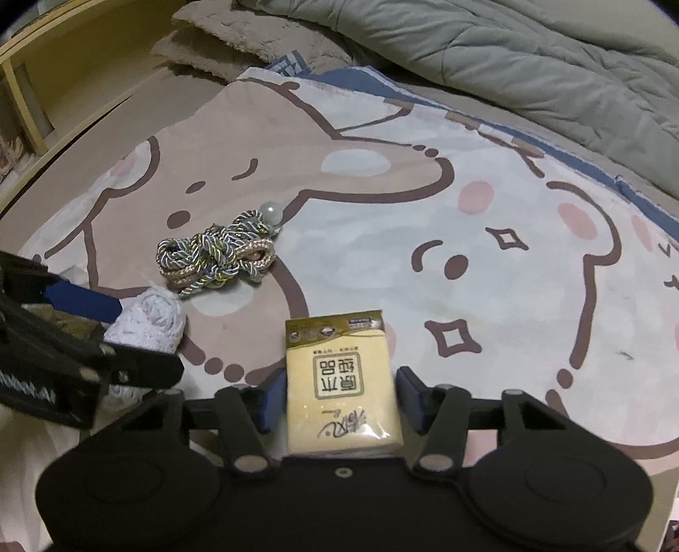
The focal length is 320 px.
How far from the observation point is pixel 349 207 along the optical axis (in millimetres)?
253

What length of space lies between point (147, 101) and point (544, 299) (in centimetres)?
72.4

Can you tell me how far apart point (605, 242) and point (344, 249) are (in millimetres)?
245

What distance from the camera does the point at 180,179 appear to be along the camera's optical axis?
0.295 metres

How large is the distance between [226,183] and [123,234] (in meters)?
0.117

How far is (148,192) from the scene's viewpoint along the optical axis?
0.284m

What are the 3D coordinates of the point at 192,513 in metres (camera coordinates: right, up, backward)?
(-0.026, -0.036, -0.039)

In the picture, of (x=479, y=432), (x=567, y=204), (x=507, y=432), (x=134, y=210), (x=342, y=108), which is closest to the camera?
(x=507, y=432)

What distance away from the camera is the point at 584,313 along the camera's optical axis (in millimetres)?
187

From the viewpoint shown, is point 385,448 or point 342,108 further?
point 342,108

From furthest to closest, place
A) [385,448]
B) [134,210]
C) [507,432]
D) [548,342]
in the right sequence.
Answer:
[134,210] → [548,342] → [385,448] → [507,432]

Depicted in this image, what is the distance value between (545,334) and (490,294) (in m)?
0.049

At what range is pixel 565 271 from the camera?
206 mm

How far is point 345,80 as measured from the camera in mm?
358

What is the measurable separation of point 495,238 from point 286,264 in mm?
161

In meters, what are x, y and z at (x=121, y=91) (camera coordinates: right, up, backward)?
(-0.519, 0.472, -0.475)

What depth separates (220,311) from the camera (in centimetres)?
20.4

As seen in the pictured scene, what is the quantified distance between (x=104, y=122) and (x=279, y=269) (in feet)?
1.932

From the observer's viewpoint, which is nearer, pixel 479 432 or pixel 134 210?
pixel 479 432

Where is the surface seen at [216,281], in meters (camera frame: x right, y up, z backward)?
(-0.090, 0.010, -0.206)

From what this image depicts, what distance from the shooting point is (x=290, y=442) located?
0.375 feet

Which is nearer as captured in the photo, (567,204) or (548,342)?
(548,342)

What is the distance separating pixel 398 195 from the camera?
10.06 inches
